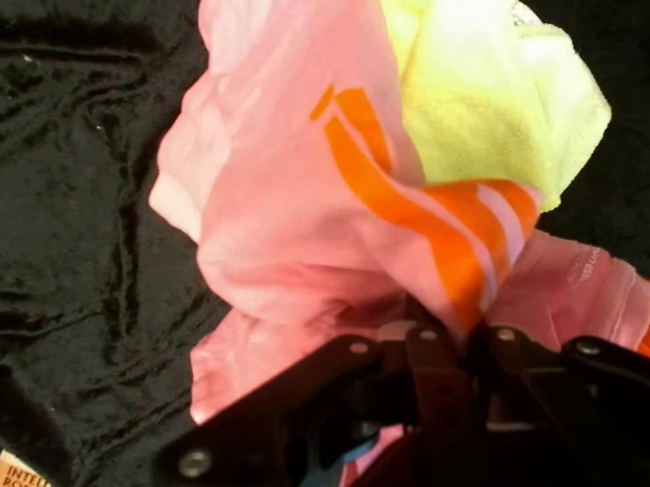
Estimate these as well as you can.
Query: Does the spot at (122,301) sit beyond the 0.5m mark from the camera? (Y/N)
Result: N
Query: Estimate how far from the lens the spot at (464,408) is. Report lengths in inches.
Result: Looks like 3.6in.
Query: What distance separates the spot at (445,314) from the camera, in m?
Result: Maybe 0.133m.
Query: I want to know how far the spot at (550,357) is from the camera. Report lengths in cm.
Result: The depth is 11.8cm.
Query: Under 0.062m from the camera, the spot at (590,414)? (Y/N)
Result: N
